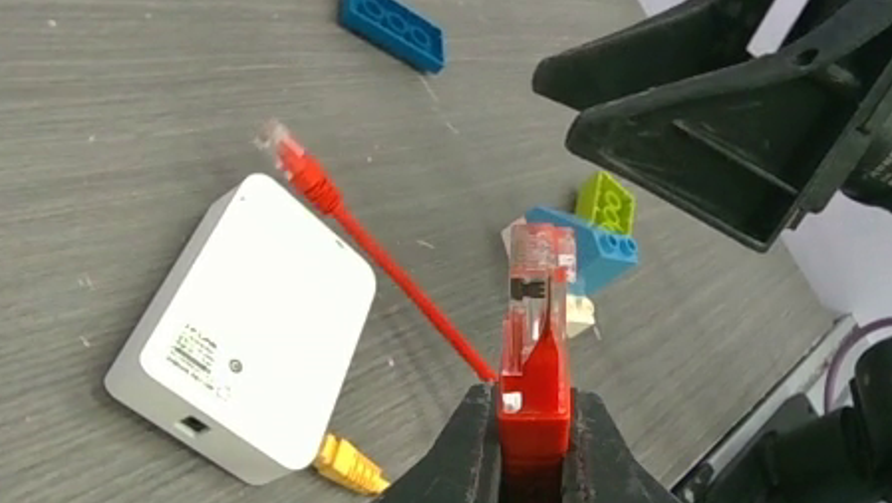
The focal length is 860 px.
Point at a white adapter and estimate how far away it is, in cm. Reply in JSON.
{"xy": [229, 368], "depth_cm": 28.4}
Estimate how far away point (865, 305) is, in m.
0.804
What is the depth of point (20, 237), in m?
0.283
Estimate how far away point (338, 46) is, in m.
0.452
